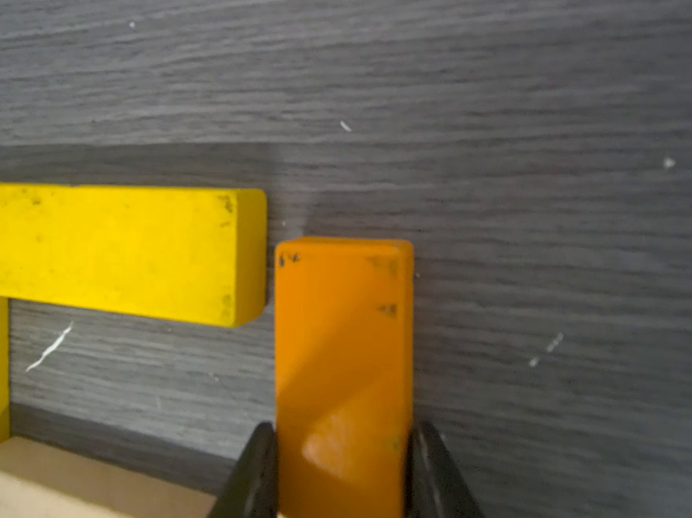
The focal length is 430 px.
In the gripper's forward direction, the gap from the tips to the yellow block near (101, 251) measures 27 mm.
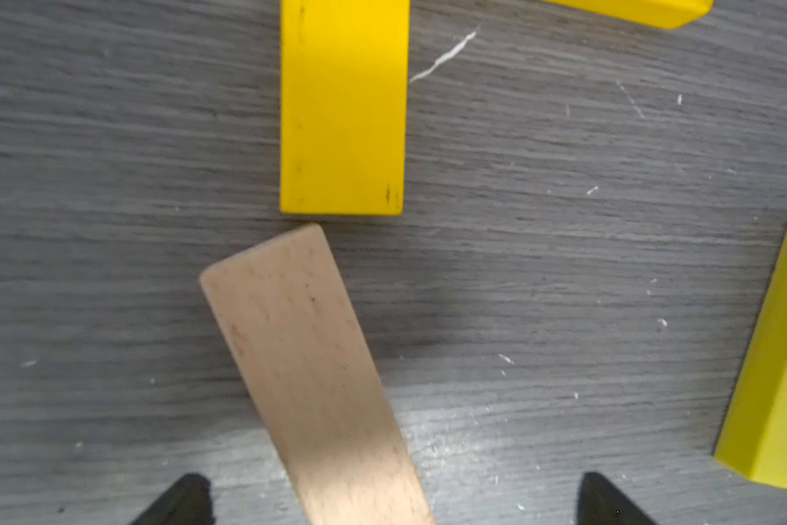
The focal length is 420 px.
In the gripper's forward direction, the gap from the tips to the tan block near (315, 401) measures 10 mm.
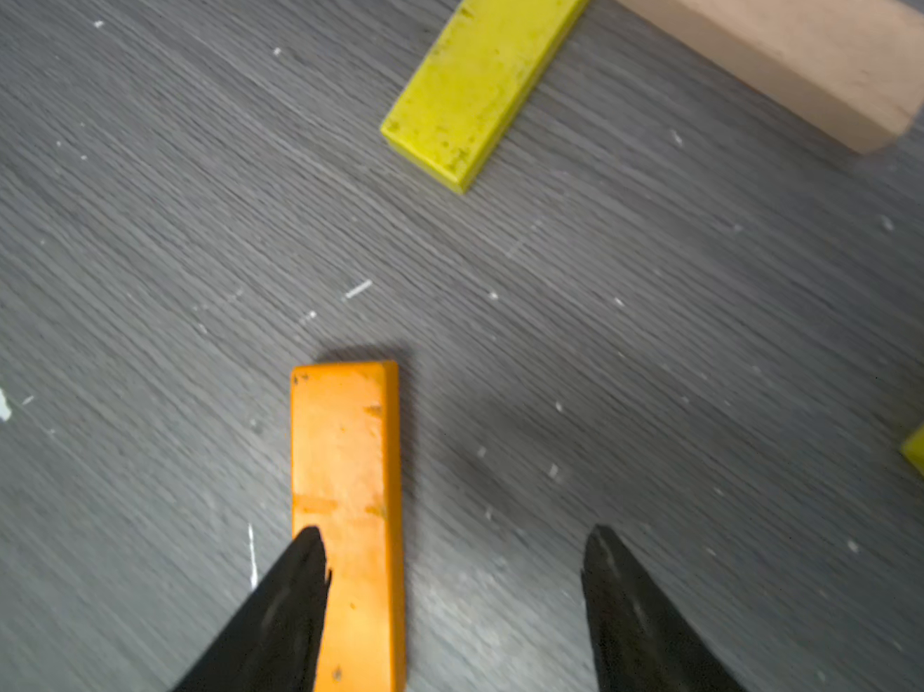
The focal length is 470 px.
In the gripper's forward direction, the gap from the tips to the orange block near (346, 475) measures 27 mm.
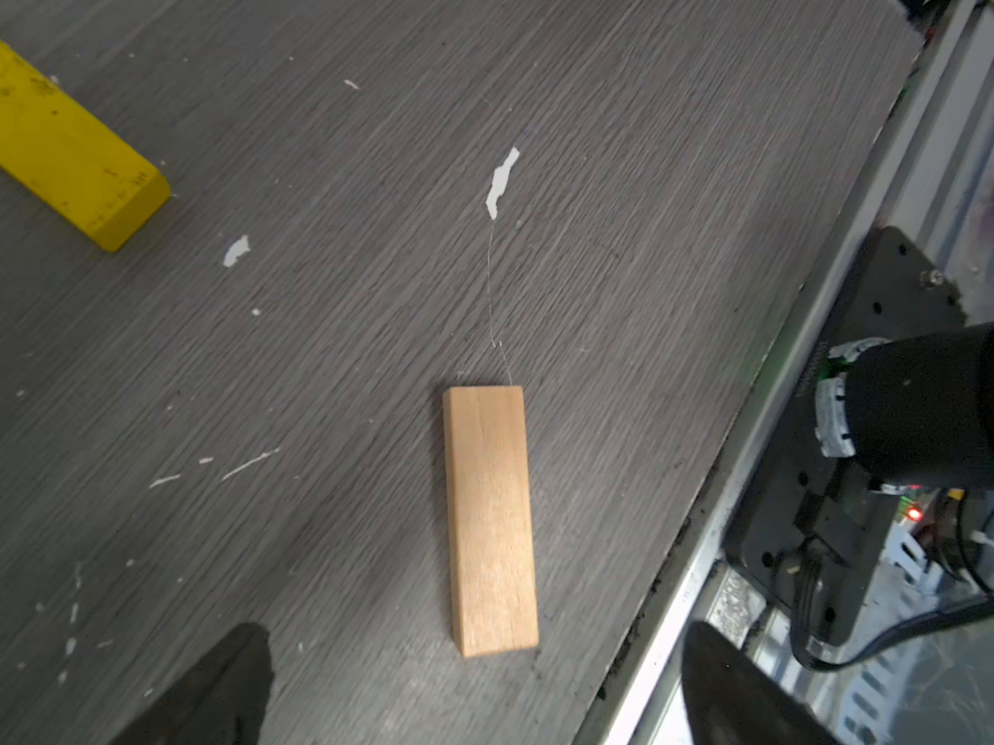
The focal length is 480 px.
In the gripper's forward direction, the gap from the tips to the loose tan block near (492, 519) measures 74 mm.
